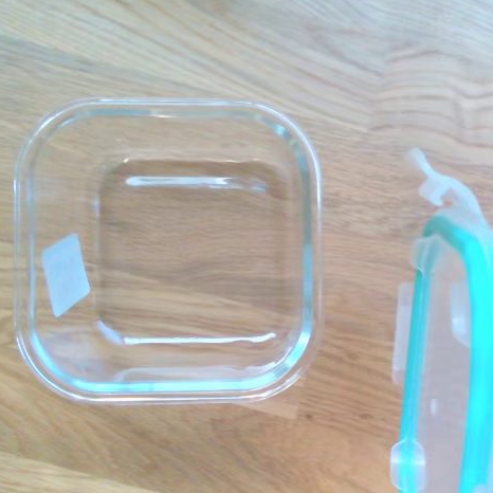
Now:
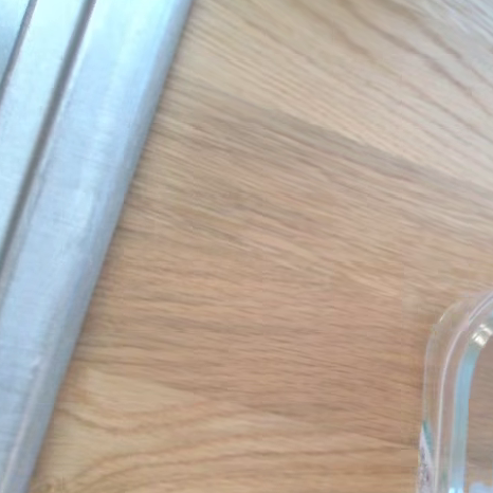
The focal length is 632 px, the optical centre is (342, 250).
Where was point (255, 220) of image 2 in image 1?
out of view
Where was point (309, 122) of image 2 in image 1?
[13, 38]
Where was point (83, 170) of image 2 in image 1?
out of view
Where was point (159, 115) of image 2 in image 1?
out of view
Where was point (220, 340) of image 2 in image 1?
out of view
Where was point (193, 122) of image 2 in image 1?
out of view
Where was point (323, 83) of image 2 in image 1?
[21, 11]
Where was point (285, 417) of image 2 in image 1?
[3, 242]
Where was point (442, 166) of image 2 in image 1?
[112, 60]
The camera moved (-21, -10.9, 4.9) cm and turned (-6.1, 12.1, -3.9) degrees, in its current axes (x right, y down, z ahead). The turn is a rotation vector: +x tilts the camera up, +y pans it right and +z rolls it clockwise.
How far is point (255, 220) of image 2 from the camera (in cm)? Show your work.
Same point in image 1: out of view, so can't triangulate
Estimated depth: about 21.8 cm
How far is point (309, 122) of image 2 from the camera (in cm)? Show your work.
Same point in image 1: (13, 38)
Lens distortion: small
With the camera's turn undone = (13, 38) rotated by (6.1, -12.1, 3.9) degrees = (-182, -112)
Parallax in x = -182 - 309 = -491 px
Pixels from centre = -182 - 342 = -524 px
Depth = (focal length * move right - pixels from centre * move ahead) / parallax = (632 * (-21) - (-524) * 4.9) / (-491) = (-13272 - (-2567.6)) / (-491) = -10704.4 / (-491) = 21.8 cm
